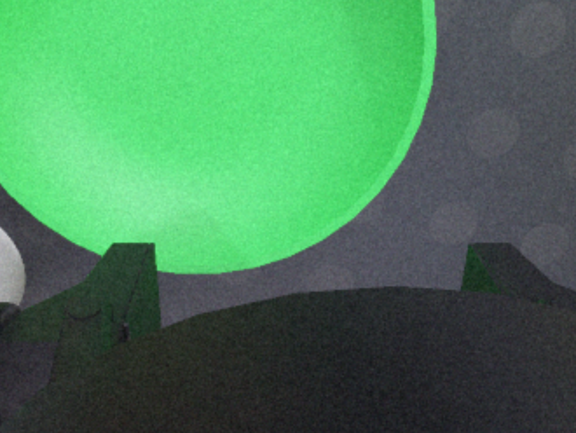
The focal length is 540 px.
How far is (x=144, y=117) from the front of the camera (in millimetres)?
165

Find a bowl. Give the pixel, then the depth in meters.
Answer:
(185, 23), 0.152 meters

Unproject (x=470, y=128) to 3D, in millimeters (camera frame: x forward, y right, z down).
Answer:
(178, 59, -29)

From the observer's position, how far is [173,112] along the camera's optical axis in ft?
0.540

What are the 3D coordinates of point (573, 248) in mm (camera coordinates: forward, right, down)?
(203, 101, 10)

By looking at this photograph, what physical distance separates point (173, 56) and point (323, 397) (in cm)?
14.2

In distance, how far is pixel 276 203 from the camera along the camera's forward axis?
0.171 metres

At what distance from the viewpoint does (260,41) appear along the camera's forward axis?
0.156 meters

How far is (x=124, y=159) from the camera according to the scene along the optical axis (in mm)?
168

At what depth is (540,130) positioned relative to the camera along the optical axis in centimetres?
17.9

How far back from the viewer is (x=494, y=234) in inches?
7.79

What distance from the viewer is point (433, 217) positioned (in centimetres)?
19.3
